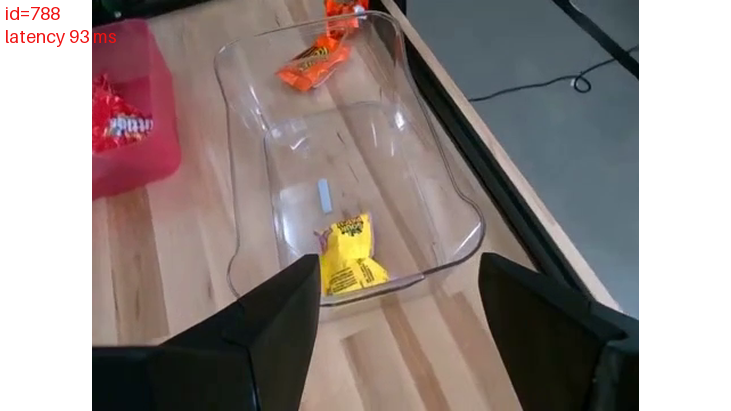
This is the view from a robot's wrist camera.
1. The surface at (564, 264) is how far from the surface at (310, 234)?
Best guess: 23.2 centimetres.
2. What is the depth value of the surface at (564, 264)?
It's roughly 31.9 centimetres from the lens.
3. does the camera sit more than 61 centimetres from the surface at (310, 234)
No.
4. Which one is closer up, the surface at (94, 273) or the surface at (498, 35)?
Looks like the surface at (94, 273).
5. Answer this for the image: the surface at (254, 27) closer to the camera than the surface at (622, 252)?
Yes.
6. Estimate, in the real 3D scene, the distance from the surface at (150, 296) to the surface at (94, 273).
approx 6.5 centimetres
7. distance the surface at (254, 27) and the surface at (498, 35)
About 153.5 centimetres.
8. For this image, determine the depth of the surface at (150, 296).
34.0 centimetres or so.
